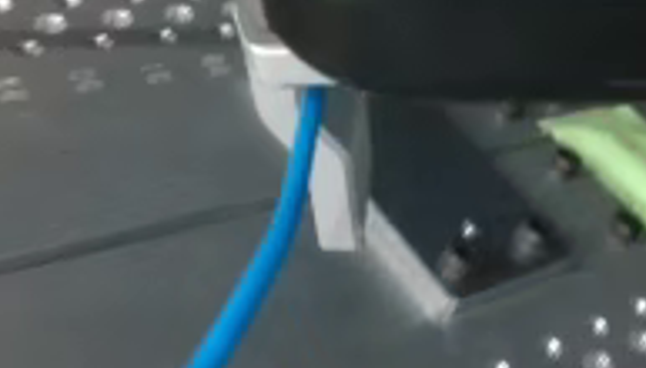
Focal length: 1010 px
**Question:** i need the depth for the surface at <443, 215>
**Answer:** 282mm

**Question:** Identify whichever of the surface at <98, 215> and the surface at <580, 182> lies farther from the camera.
**Answer:** The surface at <580, 182>

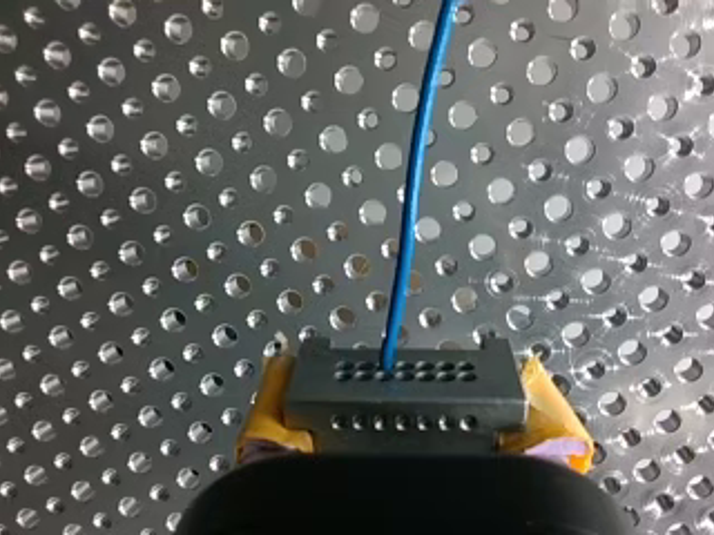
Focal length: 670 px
**Question:** i need the depth for the perforated table at <88, 168>
**Answer:** 247mm

**Question:** Identify whichever of the connector at <407, 393> and the surface at <297, 159> lies farther from the camera.
**Answer:** The surface at <297, 159>

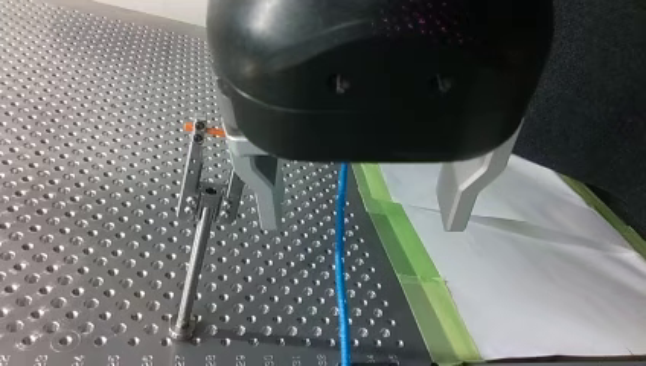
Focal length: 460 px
**Question:** i need the depth for the slim metal post at <194, 267>
**Answer:** 287mm

**Question:** Identify whichever of the surface at <329, 99> and the perforated metal plate at <92, 153> lies farther from the camera.
**Answer:** The perforated metal plate at <92, 153>

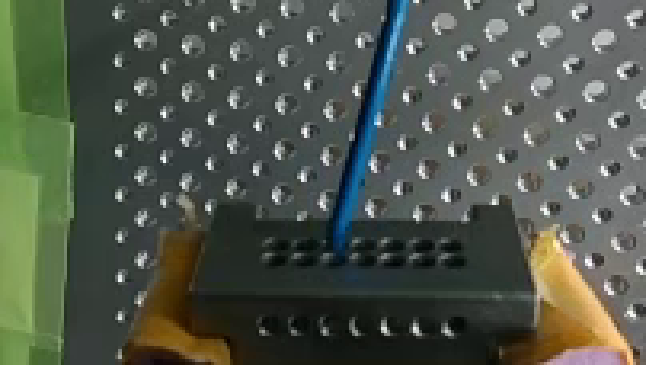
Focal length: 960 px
**Question:** i need the depth for the surface at <183, 20>
**Answer:** 383mm

